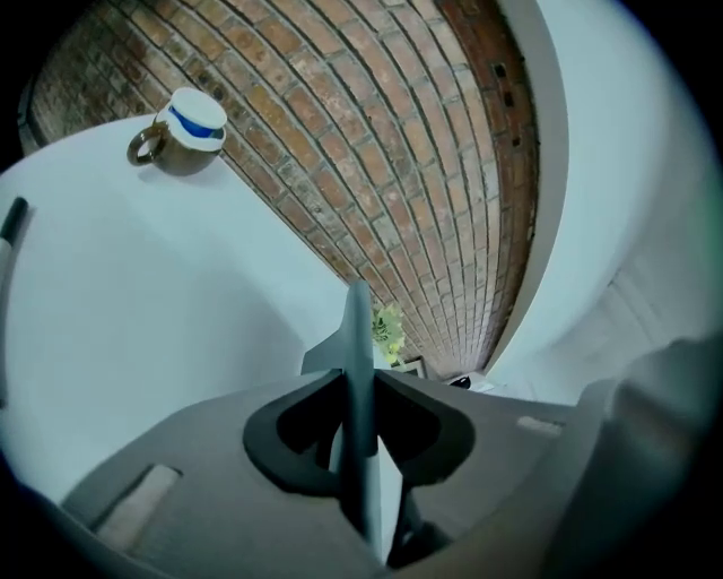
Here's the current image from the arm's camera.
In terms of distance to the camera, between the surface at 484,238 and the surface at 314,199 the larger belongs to the surface at 484,238.
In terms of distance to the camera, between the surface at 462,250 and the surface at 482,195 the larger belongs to the surface at 462,250.
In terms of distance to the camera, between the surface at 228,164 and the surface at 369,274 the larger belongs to the surface at 369,274.
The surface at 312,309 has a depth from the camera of 30.3 centimetres.
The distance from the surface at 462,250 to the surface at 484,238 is 9.2 centimetres.
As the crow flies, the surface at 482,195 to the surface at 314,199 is 48.5 centimetres.
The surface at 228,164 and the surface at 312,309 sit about 40.6 centimetres from each other.
